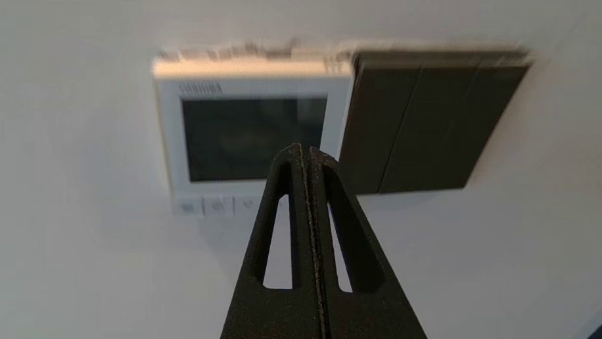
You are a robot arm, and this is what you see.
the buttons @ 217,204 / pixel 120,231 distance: 6.6 cm.
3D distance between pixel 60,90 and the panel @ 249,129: 8.1 cm.
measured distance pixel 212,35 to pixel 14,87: 8.3 cm.
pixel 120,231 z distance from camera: 23.6 cm.
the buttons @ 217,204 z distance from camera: 21.6 cm.
